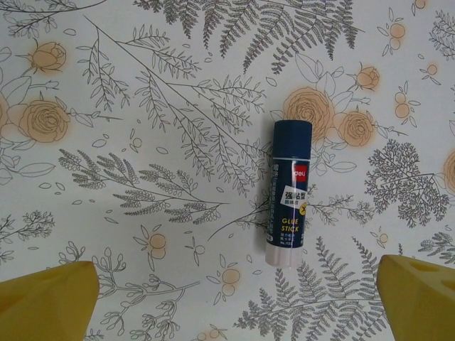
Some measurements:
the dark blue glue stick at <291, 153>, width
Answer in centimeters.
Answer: Probably around 2.3 centimeters.
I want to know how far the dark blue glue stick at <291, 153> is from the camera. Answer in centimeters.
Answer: About 17.6 centimeters.
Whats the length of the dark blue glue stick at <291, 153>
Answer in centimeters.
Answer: Around 9.5 centimeters, longest side.
